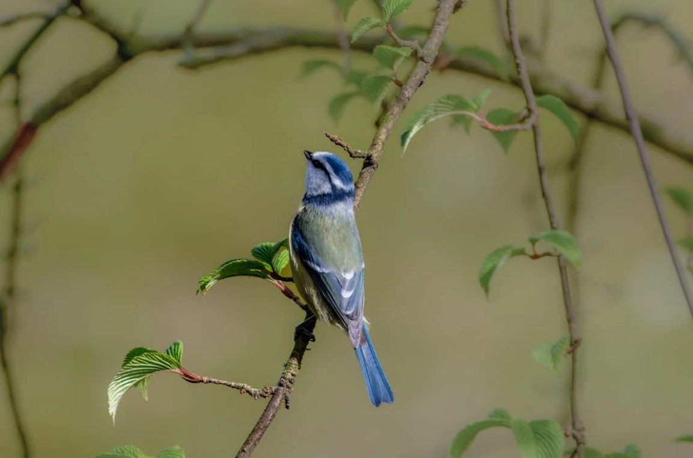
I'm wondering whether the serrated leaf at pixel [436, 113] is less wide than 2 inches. yes
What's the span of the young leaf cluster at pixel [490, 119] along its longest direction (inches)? 2.8 inches
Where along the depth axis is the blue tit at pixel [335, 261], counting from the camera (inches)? 18.0 inches
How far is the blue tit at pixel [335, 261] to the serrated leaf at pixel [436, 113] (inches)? 3.4 inches
